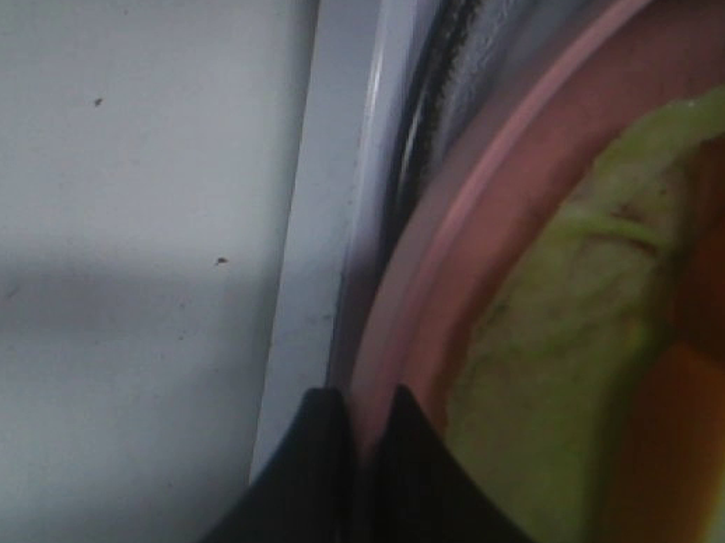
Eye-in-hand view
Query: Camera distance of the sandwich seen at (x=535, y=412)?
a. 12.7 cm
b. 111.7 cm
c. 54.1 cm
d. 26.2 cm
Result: a. 12.7 cm
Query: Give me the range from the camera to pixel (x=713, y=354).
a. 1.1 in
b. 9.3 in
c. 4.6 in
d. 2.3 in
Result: c. 4.6 in
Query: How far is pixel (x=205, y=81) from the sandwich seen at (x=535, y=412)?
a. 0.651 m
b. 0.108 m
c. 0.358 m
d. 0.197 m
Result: b. 0.108 m
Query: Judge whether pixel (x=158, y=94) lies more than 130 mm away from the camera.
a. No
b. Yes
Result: b. Yes
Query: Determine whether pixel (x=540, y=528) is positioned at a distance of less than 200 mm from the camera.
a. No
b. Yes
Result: b. Yes
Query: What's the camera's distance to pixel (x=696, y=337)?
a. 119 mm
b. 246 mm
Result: a. 119 mm
